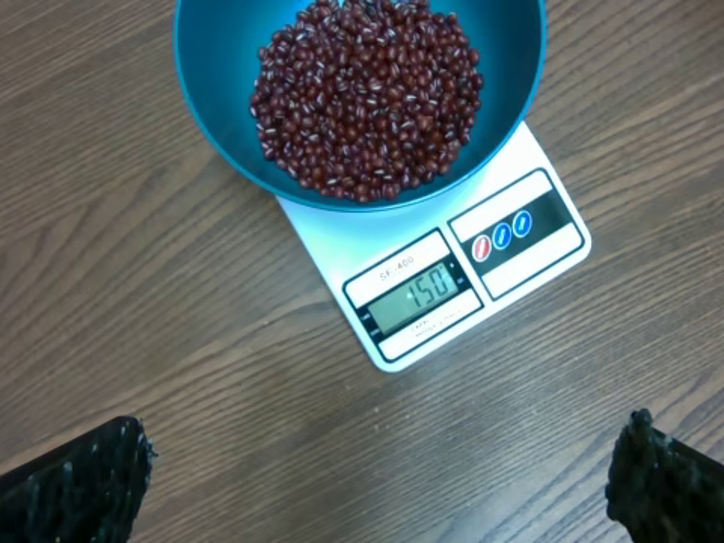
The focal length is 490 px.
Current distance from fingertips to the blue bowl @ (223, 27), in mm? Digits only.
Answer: 234
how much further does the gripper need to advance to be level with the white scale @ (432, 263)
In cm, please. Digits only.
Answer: 19.4
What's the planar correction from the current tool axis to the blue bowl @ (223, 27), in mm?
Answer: left by 83 and up by 75
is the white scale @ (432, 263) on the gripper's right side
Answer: yes
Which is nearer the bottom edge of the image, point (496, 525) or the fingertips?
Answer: point (496, 525)
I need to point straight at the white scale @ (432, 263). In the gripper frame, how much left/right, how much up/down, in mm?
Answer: right by 26 and down by 51
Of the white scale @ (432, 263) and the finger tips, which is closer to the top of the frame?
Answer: the white scale @ (432, 263)
